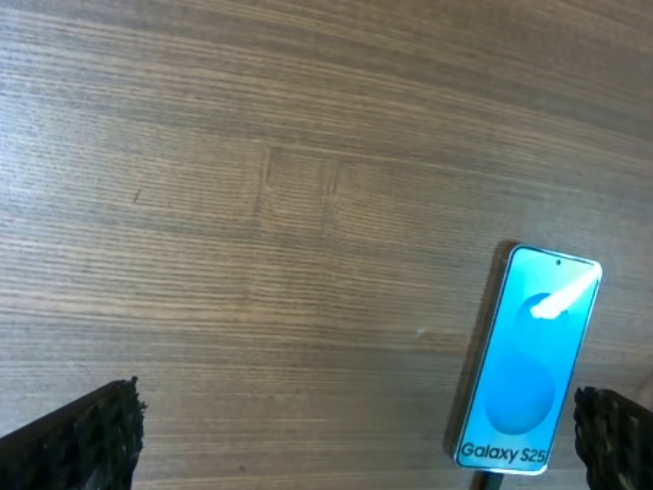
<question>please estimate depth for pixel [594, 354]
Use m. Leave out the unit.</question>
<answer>0.308</answer>
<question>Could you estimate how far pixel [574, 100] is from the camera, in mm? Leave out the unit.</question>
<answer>280</answer>
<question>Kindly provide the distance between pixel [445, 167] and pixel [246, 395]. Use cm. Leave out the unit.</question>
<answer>17.1</answer>
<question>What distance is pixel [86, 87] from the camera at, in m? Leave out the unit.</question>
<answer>0.230</answer>
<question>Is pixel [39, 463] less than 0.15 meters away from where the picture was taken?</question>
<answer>yes</answer>
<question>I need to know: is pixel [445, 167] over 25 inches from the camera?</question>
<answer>no</answer>
